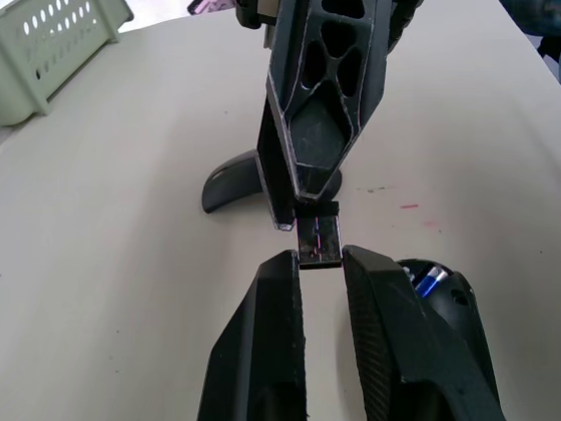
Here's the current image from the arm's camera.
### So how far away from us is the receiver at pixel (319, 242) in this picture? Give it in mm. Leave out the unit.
98

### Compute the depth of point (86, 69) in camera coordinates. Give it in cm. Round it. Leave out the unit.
60

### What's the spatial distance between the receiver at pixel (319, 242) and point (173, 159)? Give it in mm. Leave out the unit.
298

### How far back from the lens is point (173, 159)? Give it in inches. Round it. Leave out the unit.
15

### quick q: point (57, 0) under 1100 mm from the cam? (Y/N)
Y

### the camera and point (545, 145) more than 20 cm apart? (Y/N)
Y

